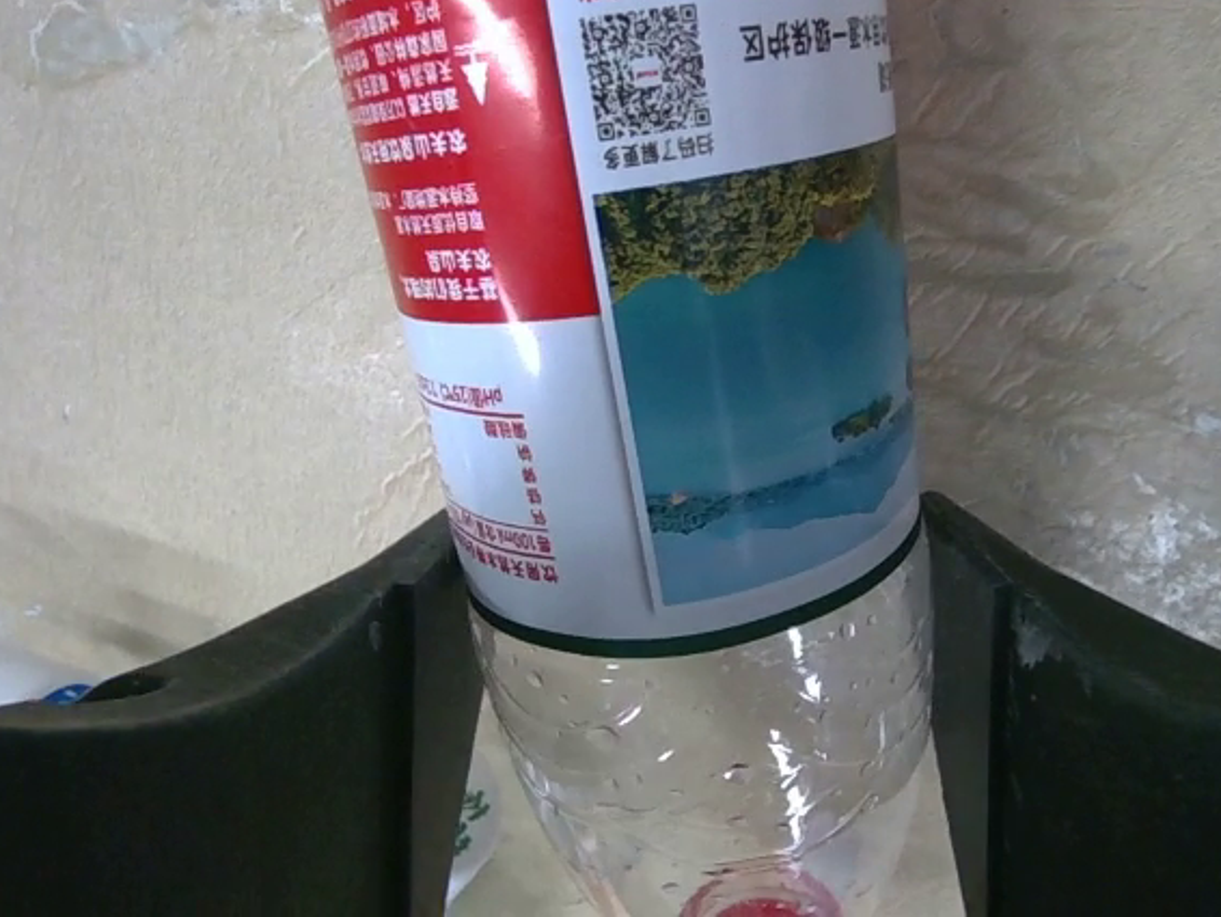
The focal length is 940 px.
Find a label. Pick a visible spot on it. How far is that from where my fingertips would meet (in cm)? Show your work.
Where the fingertips would meet: at (704, 511), depth ≈ 15.0 cm
Label: at (611, 42), depth ≈ 8.1 cm
Forward = object depth − fingertip depth = 8.1 − 15.0 = -6.9 cm
Right of the fingertips ≈ -0.7 cm
Down from the fingertips ≈ -4.8 cm
Straight-line distance = √(forward² + right² + down²) = √((-6.9)² + (-0.7)² + (-4.8)²) = 8.4 cm
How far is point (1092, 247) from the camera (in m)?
0.133
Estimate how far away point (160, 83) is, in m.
0.160
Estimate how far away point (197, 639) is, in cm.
20.7
